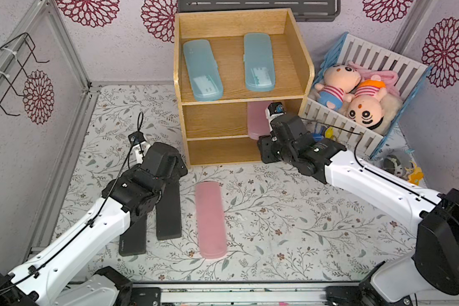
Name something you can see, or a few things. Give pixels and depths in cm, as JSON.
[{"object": "pink plush pig doll", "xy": [339, 80], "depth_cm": 105.0}, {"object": "wooden three-tier shelf", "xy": [225, 63], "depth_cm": 84.0}, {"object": "white and blue crib basket", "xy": [362, 90], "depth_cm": 103.6}, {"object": "orange plush doll black hair", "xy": [370, 106], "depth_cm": 98.5}]
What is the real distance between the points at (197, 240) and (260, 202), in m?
0.21
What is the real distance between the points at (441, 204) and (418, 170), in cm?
54.0
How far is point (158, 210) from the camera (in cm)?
88.5
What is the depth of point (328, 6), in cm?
95.8
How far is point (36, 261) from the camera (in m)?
0.44
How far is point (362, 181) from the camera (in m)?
0.53
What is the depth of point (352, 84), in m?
1.05
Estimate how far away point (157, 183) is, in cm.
63.0
